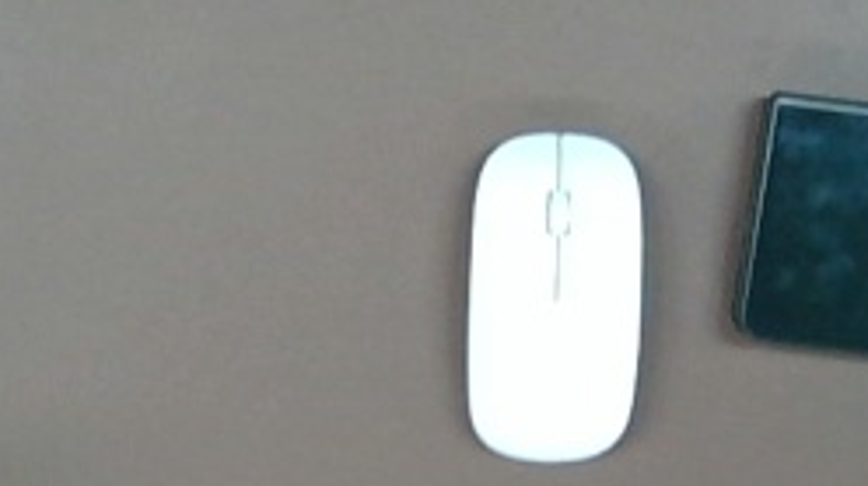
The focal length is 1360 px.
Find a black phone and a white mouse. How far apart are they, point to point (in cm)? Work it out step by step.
Black phone: at (862, 187), depth ~ 45.6 cm
White mouse: at (561, 194), depth ~ 45.1 cm
Difference in the image plane ~ 10.2 cm
Depth difference = 45.6 - 45.1 = 0.5 cm
Straight-line distance = sqrt(difference in the image plane**2 + depth difference**2) = sqrt(10.2**2 + 0.5**2) = 10.2 cm
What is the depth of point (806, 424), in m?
0.48
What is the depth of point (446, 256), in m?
0.48
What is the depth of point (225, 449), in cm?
49.0
